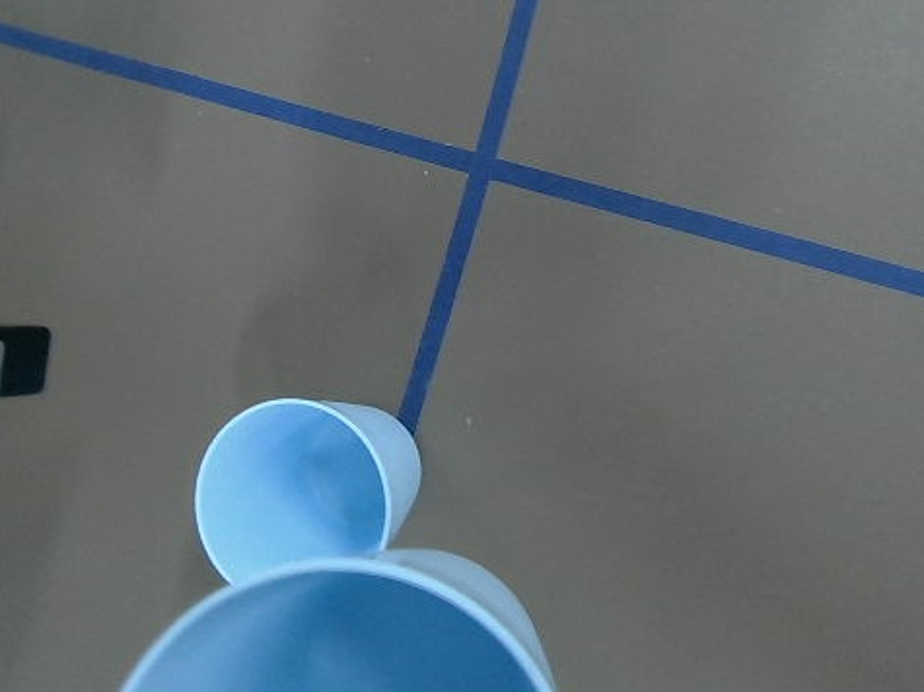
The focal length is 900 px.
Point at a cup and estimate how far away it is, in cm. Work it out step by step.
Pixel: (304, 479)
Opposite edges: (195, 504), (420, 456)
Apparent size = √((420 - 195)² + (504 - 456)²) = 230 px
Actual size ≈ 9.5 cm
Depth = focal length × actual size / apparent size = 900 × 9.5 / 230 = 37.2 cm
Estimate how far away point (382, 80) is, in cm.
41.7
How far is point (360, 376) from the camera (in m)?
0.41
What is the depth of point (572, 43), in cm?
40.2
